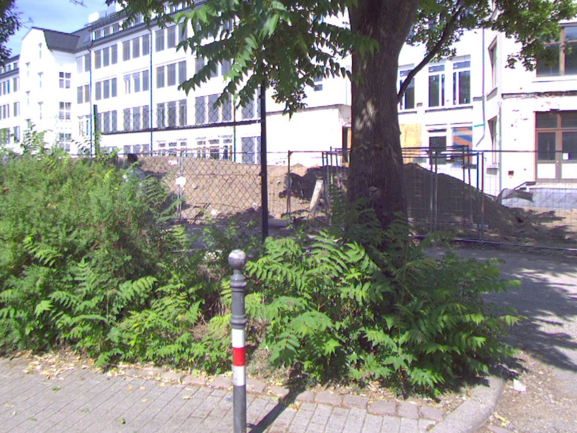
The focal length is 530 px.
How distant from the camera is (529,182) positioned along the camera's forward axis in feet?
93.2

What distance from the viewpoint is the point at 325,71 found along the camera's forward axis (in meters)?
3.79

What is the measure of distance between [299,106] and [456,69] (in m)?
34.5

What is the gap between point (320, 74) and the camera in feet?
11.5

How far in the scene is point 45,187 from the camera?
5.03 metres

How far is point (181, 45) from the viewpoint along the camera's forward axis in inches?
133

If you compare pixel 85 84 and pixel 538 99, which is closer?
pixel 538 99

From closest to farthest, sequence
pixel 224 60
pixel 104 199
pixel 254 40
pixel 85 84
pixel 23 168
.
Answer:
pixel 254 40
pixel 224 60
pixel 104 199
pixel 23 168
pixel 85 84

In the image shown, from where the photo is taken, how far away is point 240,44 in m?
3.81

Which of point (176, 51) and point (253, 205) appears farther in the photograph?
point (253, 205)

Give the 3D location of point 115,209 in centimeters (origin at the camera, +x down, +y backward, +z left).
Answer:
(-6, -433, 145)

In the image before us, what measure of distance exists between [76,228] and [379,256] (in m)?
6.79

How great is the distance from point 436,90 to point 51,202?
4239cm

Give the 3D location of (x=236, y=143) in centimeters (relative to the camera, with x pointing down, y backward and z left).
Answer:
(-641, -4825, 485)

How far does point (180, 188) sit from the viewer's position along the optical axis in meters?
17.8

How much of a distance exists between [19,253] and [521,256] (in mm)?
9099

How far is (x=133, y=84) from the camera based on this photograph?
5910cm

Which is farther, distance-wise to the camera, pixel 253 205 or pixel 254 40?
pixel 253 205

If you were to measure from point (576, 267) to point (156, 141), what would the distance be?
169ft

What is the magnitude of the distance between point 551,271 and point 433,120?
2861 centimetres

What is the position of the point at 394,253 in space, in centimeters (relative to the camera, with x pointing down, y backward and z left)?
(67, -1047, -198)

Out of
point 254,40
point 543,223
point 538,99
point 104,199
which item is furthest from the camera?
point 538,99

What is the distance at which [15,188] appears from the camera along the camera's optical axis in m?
5.31
